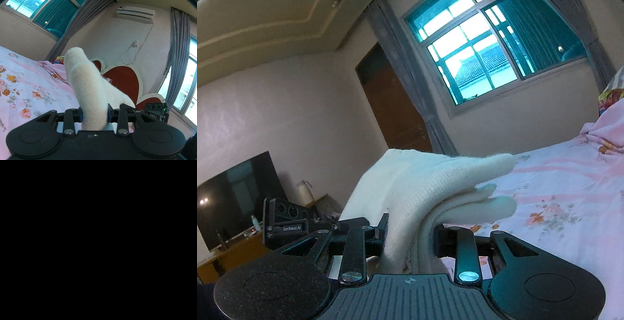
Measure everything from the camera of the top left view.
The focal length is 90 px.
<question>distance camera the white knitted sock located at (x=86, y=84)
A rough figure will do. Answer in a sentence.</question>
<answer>Along the camera's viewing axis, the white knitted sock located at (x=86, y=84) is 11 centimeters out.</answer>
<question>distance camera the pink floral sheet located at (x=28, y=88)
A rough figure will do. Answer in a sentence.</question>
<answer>Along the camera's viewing axis, the pink floral sheet located at (x=28, y=88) is 42 centimeters out.</answer>
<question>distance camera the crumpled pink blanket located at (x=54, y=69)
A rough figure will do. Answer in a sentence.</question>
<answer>Along the camera's viewing axis, the crumpled pink blanket located at (x=54, y=69) is 87 centimeters out.</answer>
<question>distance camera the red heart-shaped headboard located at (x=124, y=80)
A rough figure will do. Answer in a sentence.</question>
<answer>Along the camera's viewing axis, the red heart-shaped headboard located at (x=124, y=80) is 116 centimeters out.</answer>
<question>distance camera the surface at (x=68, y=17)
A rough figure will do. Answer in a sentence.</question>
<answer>Along the camera's viewing axis, the surface at (x=68, y=17) is 153 centimeters out.</answer>
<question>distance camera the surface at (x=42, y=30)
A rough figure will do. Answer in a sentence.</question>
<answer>Along the camera's viewing axis, the surface at (x=42, y=30) is 125 centimeters out.</answer>
